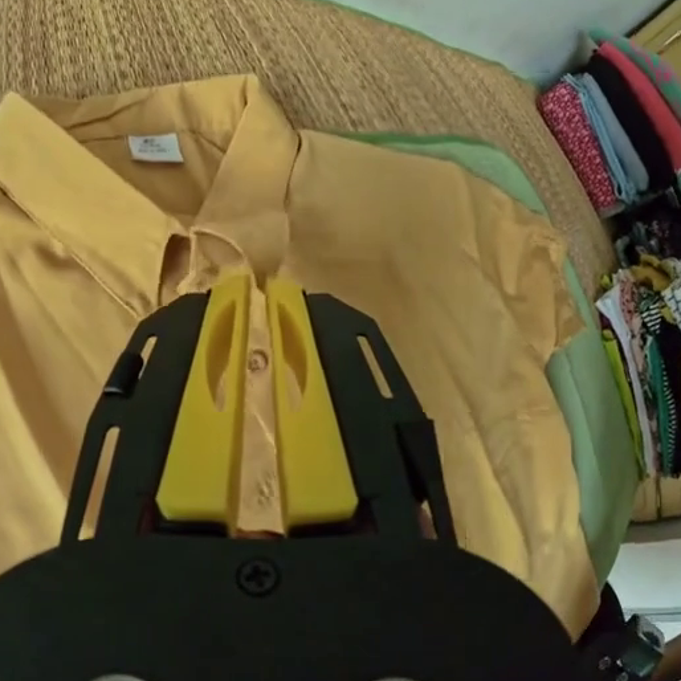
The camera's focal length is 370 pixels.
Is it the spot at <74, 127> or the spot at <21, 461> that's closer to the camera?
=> spot at <21, 461>
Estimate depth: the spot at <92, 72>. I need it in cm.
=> 17.4
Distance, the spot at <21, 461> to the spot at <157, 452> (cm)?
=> 11.8
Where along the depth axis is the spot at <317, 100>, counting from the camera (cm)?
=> 29.1
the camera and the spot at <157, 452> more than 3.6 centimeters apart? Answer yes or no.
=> yes
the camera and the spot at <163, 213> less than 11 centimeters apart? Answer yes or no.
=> no
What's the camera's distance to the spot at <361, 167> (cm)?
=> 27.3
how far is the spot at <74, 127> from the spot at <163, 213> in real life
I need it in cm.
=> 8.9
